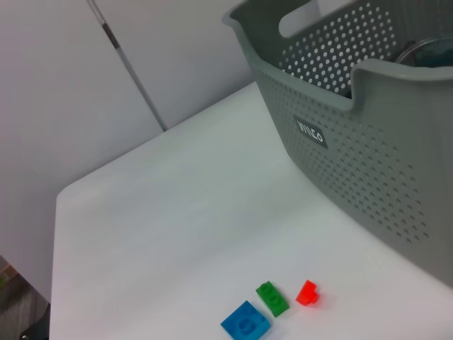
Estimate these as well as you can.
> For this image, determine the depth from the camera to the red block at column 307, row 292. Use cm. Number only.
37
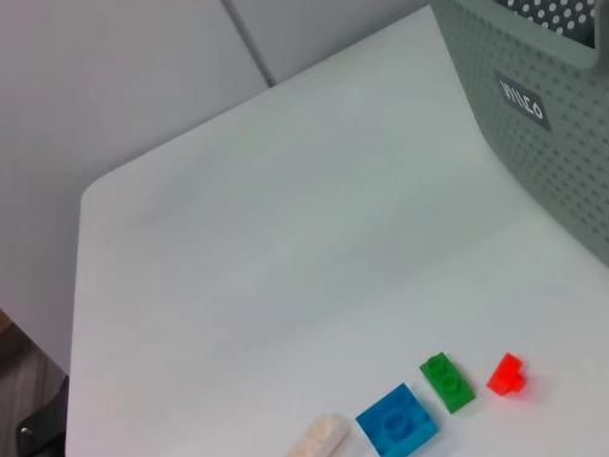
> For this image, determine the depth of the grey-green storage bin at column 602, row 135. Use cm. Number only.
32
